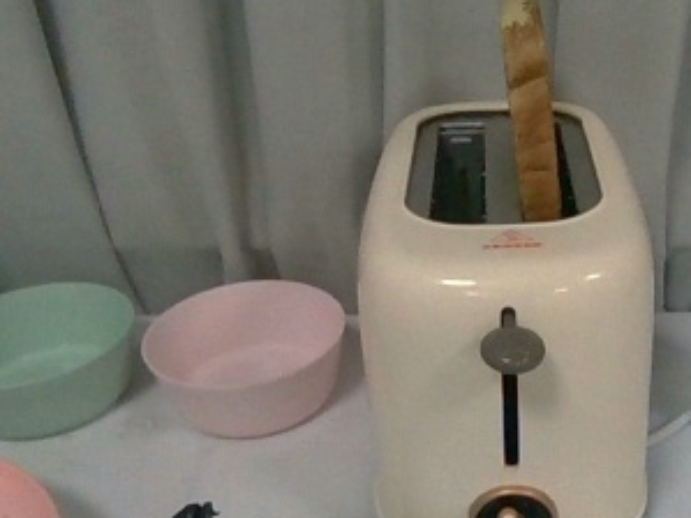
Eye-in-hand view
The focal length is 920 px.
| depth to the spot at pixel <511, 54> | 0.404 metres |
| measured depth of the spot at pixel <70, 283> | 0.632 metres |
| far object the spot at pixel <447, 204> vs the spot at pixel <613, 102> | The spot at pixel <613, 102> |
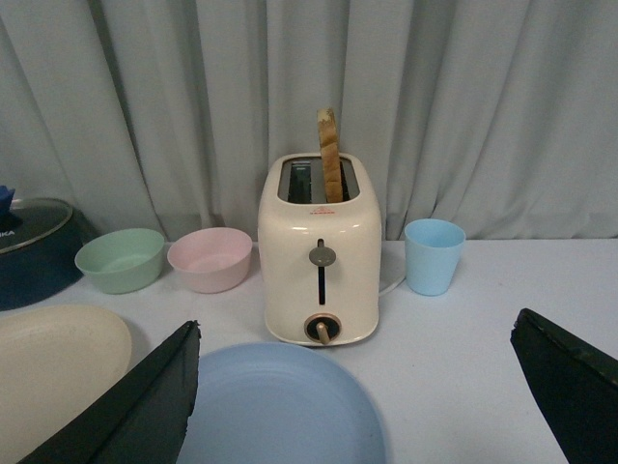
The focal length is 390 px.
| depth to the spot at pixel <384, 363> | 0.420 metres |
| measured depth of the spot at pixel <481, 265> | 0.576 metres |
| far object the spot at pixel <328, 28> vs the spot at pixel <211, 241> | The spot at pixel <211, 241> |
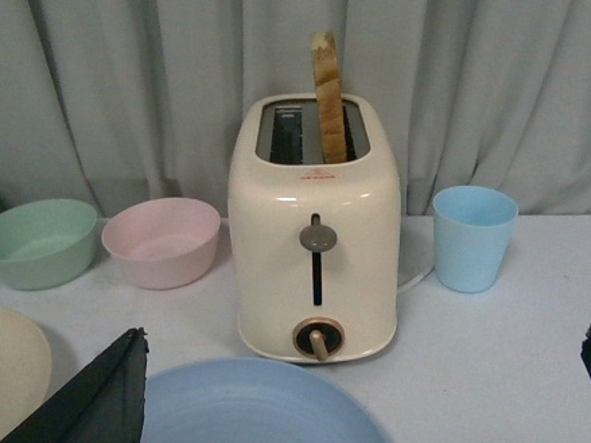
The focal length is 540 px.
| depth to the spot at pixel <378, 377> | 0.430 metres |
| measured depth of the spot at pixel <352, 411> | 0.379 metres |
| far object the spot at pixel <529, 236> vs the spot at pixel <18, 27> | The spot at pixel <529, 236> |
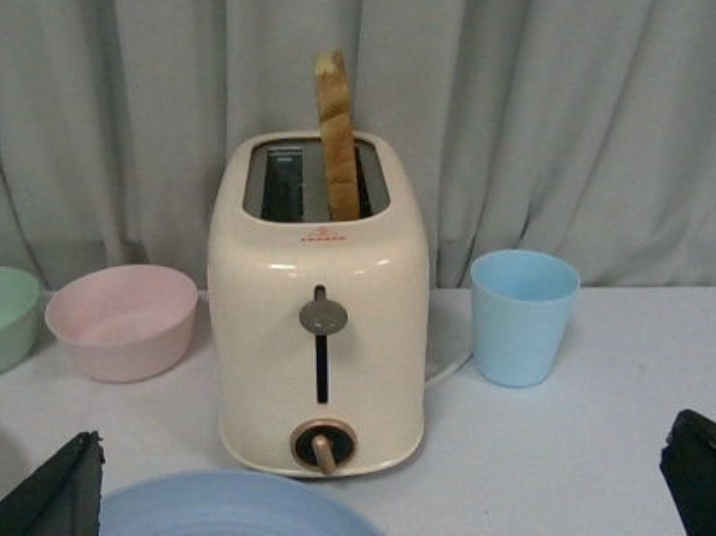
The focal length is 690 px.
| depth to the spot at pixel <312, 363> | 0.378 metres |
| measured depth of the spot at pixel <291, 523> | 0.393 metres |
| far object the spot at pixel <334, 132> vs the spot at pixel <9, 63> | The spot at pixel <9, 63> |
